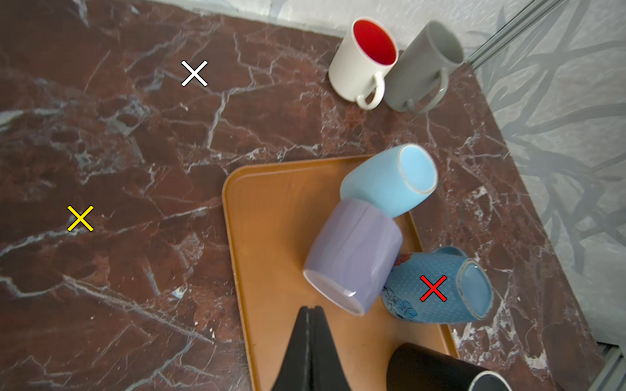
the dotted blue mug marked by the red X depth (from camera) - 229 millimeters
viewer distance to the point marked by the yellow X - 207 millimeters
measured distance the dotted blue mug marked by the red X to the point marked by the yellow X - 354 millimeters
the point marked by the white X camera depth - 292 millimeters
